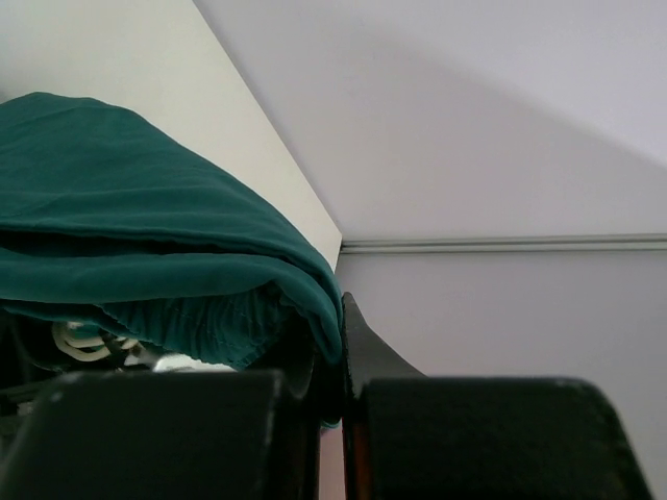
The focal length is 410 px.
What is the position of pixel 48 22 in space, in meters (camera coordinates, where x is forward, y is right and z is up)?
(0.392, -0.280, 0.224)

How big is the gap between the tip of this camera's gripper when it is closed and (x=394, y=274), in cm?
91.9

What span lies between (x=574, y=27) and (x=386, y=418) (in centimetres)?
65.0

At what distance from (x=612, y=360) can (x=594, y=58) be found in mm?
571

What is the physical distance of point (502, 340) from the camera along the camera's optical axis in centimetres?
88.2

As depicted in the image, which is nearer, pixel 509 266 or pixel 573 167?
pixel 573 167

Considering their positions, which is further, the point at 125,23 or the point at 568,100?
the point at 568,100

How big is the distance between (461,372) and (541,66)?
605mm

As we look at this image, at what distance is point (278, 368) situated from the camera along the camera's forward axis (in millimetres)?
82

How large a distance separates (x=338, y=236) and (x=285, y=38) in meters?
0.536

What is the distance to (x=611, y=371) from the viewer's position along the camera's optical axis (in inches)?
31.01

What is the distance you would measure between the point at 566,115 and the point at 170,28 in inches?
23.60

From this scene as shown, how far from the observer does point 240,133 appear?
676 millimetres

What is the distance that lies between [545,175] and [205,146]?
2.002ft

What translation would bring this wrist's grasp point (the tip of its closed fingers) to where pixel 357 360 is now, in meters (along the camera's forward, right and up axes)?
(-0.064, 0.006, -0.005)

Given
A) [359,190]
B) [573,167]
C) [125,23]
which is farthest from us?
[359,190]

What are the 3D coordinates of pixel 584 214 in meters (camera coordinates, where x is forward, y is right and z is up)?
(0.841, 0.514, 0.082)

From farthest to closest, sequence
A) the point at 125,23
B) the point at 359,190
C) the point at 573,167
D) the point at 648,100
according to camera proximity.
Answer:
the point at 359,190 > the point at 573,167 > the point at 648,100 > the point at 125,23

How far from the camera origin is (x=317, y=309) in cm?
10.8

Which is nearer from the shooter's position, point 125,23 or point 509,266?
point 125,23

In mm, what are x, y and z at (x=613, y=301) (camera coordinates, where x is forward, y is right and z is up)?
(848, 581, -101)

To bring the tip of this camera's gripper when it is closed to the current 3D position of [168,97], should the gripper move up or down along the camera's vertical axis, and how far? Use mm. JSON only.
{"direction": "up", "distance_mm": 223}

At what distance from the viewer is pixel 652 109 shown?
0.603m

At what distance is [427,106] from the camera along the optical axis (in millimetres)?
674

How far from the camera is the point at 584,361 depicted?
810 mm

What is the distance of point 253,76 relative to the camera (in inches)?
26.82

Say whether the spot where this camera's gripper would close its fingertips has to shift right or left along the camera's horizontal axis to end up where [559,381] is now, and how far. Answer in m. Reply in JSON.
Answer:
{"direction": "right", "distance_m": 0.021}
